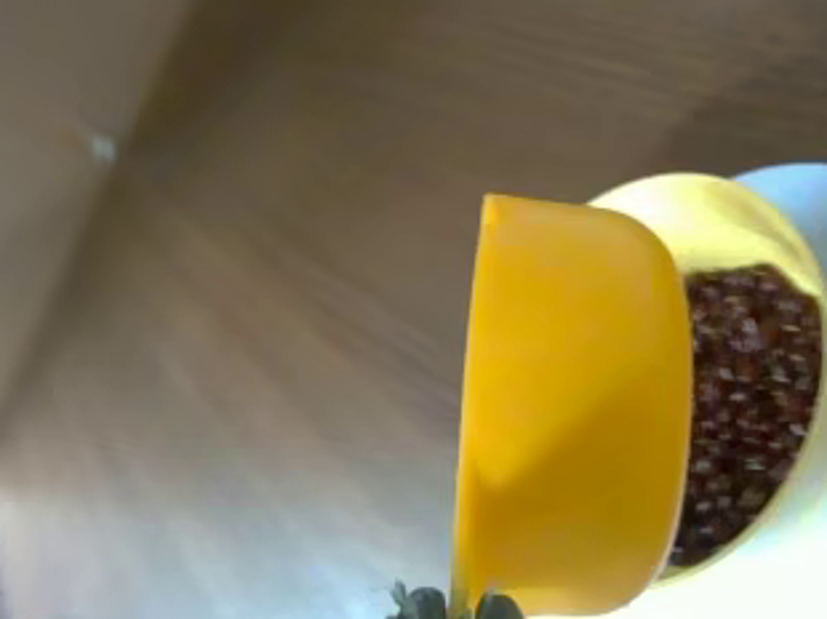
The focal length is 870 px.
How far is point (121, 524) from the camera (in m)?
0.629
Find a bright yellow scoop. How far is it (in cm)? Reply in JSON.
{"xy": [577, 377], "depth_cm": 11.0}
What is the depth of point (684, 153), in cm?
36.4
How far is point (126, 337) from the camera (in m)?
0.731
